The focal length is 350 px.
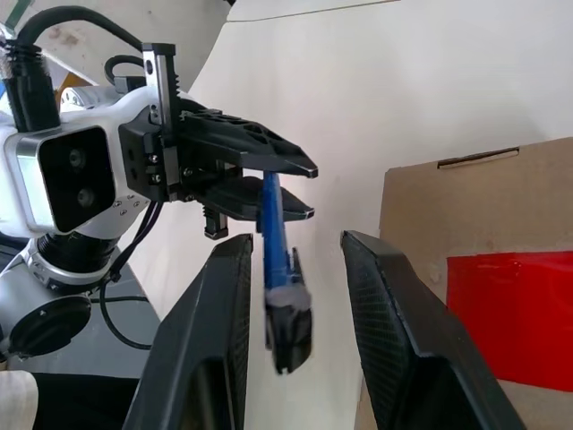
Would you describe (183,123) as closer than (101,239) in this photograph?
Yes

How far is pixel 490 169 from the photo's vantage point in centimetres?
15.2

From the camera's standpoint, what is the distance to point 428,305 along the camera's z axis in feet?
0.208

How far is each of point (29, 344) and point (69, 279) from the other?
0.057 meters

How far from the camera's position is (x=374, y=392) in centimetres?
7.5

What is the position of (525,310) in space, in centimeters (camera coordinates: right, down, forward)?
(8.5, 3.4, 12.1)

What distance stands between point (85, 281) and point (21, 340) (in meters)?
0.059

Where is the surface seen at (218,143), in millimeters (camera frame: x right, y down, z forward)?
(-27, -31, 158)

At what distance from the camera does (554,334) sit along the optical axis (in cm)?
11.2

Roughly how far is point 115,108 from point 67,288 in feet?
0.546

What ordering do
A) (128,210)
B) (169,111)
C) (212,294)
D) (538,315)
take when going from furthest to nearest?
(128,210) → (169,111) → (538,315) → (212,294)

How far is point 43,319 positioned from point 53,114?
185 mm

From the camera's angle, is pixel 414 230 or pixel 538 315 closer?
pixel 538 315

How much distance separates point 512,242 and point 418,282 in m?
0.091

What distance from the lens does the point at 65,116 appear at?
0.166 meters

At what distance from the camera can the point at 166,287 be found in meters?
0.420

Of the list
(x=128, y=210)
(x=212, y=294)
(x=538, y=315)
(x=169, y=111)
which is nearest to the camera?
(x=212, y=294)

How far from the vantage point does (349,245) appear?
0.092 m

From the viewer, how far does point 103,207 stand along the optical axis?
0.567ft

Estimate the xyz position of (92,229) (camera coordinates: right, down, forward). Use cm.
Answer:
(-13.3, 1.2, 25.1)

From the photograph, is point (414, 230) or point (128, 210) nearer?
point (414, 230)

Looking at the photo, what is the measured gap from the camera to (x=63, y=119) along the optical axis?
0.532 ft

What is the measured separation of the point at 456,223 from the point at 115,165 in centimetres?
16.2
